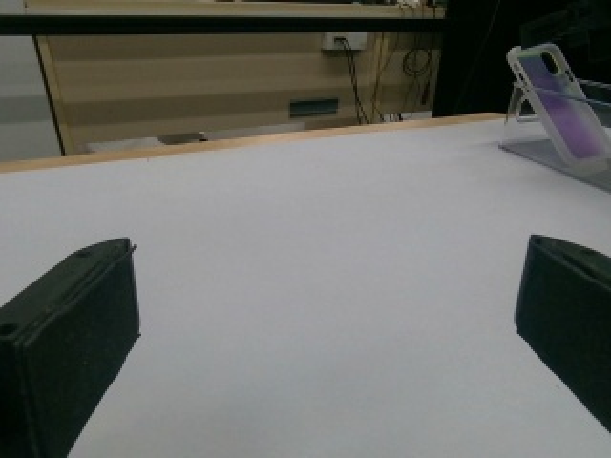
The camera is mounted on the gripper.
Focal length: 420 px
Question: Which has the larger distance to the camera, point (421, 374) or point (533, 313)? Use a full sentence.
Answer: Of point (421, 374) and point (533, 313), the more distant from the viewpoint is point (421, 374).

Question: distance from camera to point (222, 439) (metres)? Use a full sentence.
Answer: The distance from the camera to point (222, 439) is 0.156 m.

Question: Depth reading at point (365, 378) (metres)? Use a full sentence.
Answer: The camera is separated from point (365, 378) by 0.186 m.

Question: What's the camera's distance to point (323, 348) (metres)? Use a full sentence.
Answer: The depth of point (323, 348) is 0.201 m.

